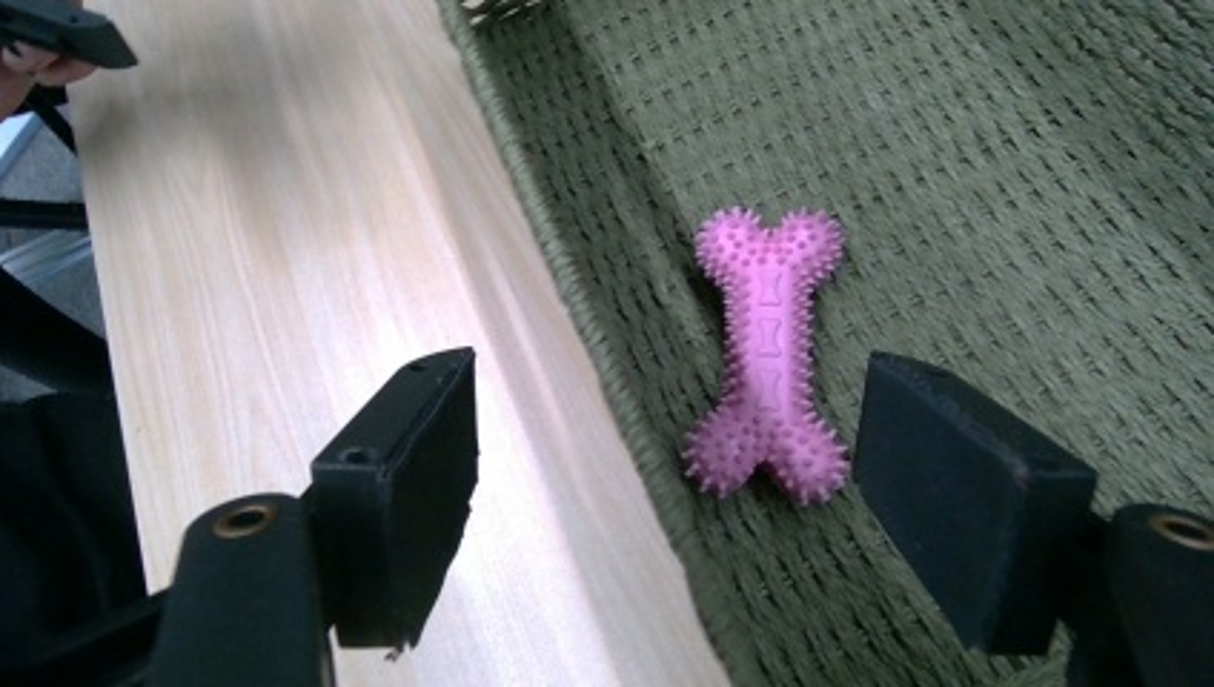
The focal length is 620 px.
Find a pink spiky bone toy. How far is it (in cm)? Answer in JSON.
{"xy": [768, 356], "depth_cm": 23.2}
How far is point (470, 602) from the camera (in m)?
0.254
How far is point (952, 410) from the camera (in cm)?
7.9
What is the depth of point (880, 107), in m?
0.290
